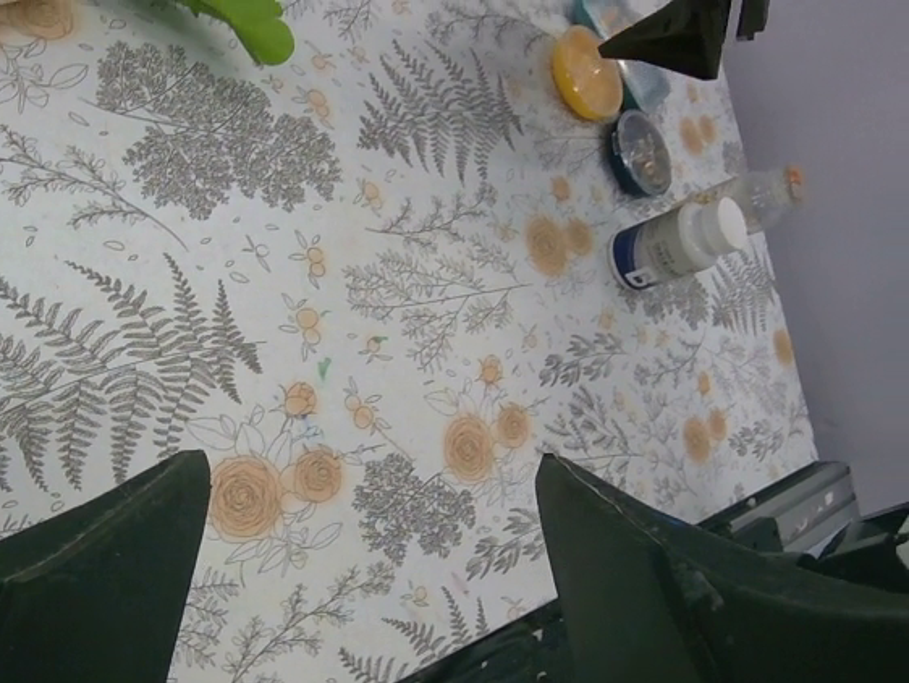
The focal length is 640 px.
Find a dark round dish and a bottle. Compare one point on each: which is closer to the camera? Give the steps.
Dark round dish: at (641, 161), depth ≈ 52.7 cm
Bottle: at (684, 241), depth ≈ 45.0 cm
Compare the depths: 45.0 < 52.7
Closer: bottle
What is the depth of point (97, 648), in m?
0.095
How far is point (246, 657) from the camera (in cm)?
28.8
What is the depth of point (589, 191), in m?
0.501
